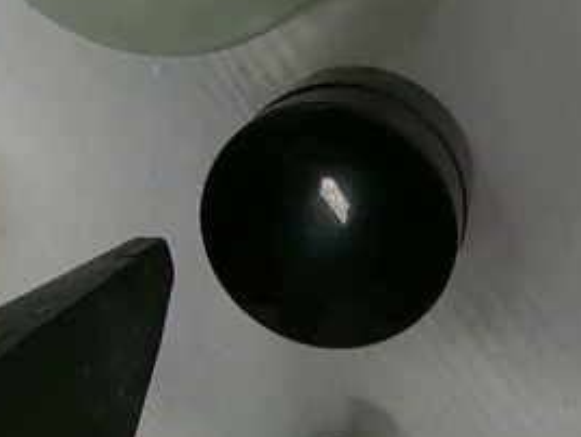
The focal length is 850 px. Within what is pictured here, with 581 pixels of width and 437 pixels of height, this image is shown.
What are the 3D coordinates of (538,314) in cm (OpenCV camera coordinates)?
(5.2, 2.0, 17.4)

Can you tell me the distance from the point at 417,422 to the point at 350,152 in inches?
3.11

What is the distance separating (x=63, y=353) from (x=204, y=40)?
2.23 inches

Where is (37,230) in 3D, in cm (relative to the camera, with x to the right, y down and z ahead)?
(-5.5, 0.2, 19.9)

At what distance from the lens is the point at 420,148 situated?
13.7 cm

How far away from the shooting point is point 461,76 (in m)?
0.161

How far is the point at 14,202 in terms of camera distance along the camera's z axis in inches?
7.81

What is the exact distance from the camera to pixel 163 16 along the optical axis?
14.3cm

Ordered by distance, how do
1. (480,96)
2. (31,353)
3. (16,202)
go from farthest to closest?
(16,202), (480,96), (31,353)

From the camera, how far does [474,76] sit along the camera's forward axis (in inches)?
6.30

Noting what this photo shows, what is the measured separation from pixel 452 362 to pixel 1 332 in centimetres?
10.4

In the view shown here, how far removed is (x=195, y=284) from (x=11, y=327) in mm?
86

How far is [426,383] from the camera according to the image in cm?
18.6

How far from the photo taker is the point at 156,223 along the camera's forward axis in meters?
0.190

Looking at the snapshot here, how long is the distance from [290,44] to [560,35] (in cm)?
5.3

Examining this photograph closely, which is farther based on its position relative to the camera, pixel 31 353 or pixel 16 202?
pixel 16 202

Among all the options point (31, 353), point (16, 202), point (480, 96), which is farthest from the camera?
point (16, 202)

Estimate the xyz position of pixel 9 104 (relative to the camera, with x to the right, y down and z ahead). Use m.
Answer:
(-0.059, -0.025, 0.190)

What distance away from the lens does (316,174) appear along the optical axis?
14.1 centimetres

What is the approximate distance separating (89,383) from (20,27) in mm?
91

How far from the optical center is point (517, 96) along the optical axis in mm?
159
